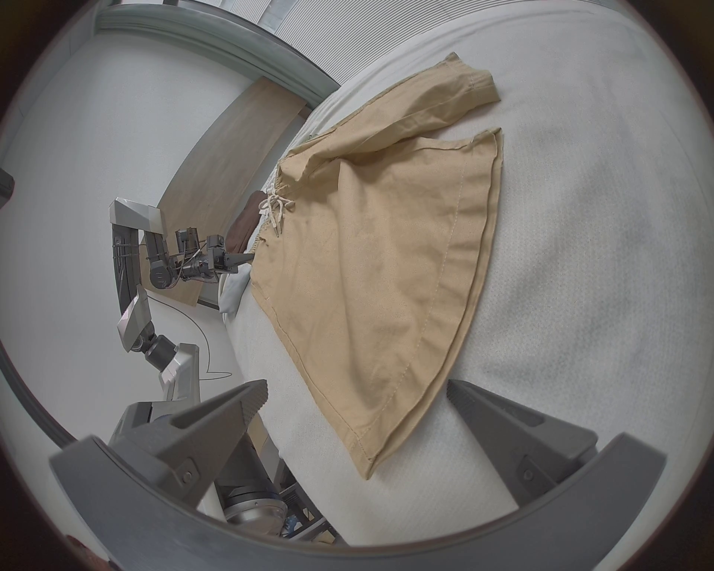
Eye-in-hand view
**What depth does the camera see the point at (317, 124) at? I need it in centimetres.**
~63.8cm.

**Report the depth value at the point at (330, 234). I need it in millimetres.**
~228mm.

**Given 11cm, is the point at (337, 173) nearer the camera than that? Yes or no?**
No.

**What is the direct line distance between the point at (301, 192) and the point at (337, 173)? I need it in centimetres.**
~12.2cm.

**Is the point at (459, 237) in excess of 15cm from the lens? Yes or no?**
No.

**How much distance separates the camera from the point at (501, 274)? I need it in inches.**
~3.3in.

